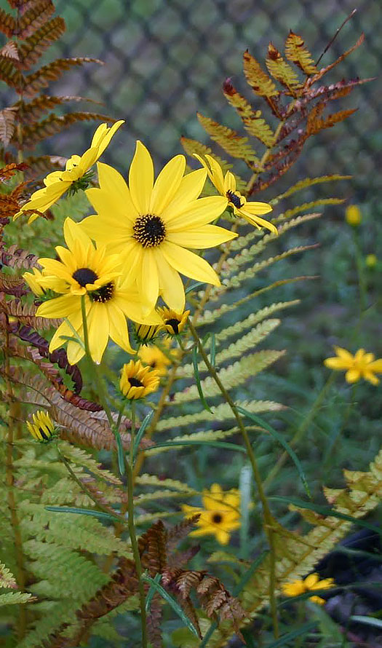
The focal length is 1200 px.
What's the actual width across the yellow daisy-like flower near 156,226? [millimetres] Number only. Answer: 72
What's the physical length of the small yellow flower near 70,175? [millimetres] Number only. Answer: 66
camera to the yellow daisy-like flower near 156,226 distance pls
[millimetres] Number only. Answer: 544
